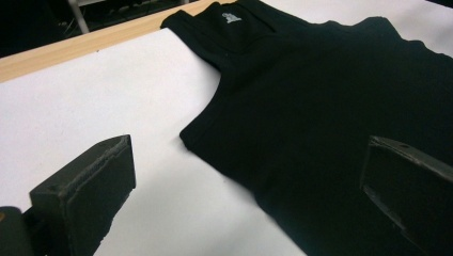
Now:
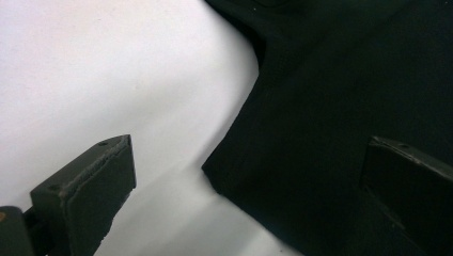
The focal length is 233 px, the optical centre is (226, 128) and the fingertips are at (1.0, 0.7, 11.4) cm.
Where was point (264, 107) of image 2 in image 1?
[221, 105]
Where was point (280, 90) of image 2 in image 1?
[233, 96]
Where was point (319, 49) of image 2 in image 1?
[269, 73]
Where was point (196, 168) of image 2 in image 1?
[173, 133]
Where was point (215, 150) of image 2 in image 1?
[187, 126]
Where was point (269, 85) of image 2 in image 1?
[225, 93]
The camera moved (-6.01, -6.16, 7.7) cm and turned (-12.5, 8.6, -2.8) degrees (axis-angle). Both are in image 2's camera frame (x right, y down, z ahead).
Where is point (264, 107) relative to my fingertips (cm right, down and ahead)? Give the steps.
In image 1: (221, 105)
Lens distortion: small
Corrected for the turn = (221, 105) rotated by (12.5, -8.6, 2.8) degrees = (187, 50)
Shift in x = 187 - 264 = -77 px
Pixels from centre = 187 - 226 = -39 px
Depth = (focal length × move right - pixels from centre × move ahead) / shift = (233 × (-6.01) - (-39) × 7.7) / (-77) = (-1400.33 - (-300.3)) / (-77) = -1100.03 / (-77) = 14.3 cm
Right of the camera = (x - centre x) × depth / focal length = (264 - 226) × 14.3 / 233 = 2.3 cm
Down from the camera = (y - centre y) × depth / focal length = (107 - 128) × 14.3 / 233 = -1.3 cm
Offset = (right, down, depth) - fingertips = (2.3, -1.3, 14.3) - (1.0, 0.7, 11.4) = (1.3, -2.0, 2.9) cm
Between the fingers? no
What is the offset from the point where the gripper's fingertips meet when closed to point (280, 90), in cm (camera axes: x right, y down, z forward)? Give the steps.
In image 1: (233, 96)
Lens distortion: small
Corrected for the turn = (233, 96) rotated by (12.5, -8.6, 2.8) degrees = (200, 41)
Shift in x = 200 - 280 = -80 px
Pixels from centre = 200 - 226 = -26 px
Depth = (focal length × move right - pixels from centre × move ahead) / shift = (233 × (-6.01) - (-26) × 7.7) / (-80) = (-1400.33 - (-200.2)) / (-80) = -1200.13 / (-80) = 15.0 cm
Right of the camera = (x - centre x) × depth / focal length = (280 - 226) × 15.0 / 233 = 3.5 cm
Down from the camera = (y - centre y) × depth / focal length = (90 - 128) × 15.0 / 233 = -2.4 cm
Offset = (right, down, depth) - fingertips = (3.5, -2.4, 15.0) - (1.0, 0.7, 11.4) = (2.5, -3.1, 3.6) cm
Between the fingers? no
